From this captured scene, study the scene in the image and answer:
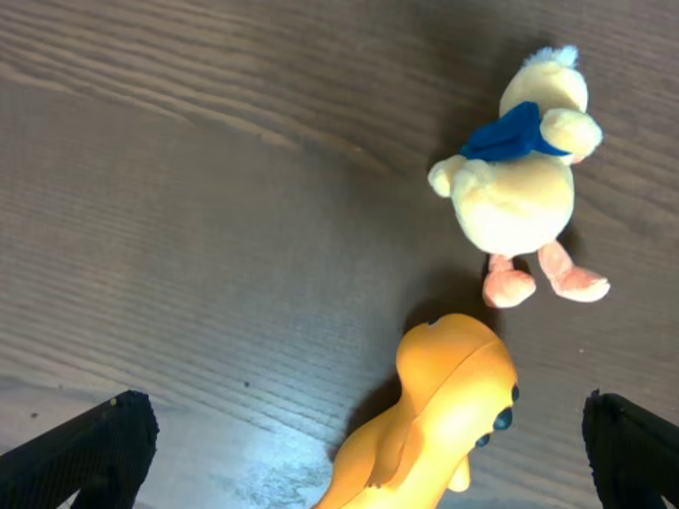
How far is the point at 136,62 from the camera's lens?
1.033 ft

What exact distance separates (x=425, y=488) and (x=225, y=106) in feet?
0.85

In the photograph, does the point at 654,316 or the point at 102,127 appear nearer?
the point at 654,316

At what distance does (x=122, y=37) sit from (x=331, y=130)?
156mm

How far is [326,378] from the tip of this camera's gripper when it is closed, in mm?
204

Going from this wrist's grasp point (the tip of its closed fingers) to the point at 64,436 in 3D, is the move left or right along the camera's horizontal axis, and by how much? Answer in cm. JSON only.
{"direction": "left", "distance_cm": 4.9}

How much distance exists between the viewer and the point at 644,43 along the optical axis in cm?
29.7

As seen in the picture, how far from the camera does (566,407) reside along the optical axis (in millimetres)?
284

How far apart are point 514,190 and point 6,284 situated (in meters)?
0.32

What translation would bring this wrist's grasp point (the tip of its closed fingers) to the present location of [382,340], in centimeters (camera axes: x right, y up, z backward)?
(2.4, -2.1, -19.8)

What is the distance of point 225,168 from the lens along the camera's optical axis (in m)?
0.31

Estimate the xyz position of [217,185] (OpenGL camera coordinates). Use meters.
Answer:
(-0.080, 0.045, -0.306)

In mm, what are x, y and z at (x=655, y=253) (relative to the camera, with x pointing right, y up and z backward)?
(207, 0, -287)

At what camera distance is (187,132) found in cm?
30.9

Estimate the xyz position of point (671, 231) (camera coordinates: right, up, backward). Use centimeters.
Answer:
(21.8, 1.5, -28.8)

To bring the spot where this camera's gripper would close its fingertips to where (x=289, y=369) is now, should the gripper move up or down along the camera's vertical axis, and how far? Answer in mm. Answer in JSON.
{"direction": "down", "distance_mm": 40}

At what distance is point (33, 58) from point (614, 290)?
416mm

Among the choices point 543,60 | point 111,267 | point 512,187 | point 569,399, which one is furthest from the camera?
point 111,267

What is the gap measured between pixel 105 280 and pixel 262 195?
0.379ft

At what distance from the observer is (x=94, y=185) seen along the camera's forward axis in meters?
0.31

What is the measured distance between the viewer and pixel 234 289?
300mm

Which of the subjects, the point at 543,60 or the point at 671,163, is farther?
the point at 671,163

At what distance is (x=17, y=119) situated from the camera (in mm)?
316

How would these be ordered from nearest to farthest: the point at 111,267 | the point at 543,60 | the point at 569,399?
the point at 543,60, the point at 569,399, the point at 111,267

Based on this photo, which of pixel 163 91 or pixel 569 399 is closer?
pixel 569 399

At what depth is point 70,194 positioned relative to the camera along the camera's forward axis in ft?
1.02

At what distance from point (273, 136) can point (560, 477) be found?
287mm
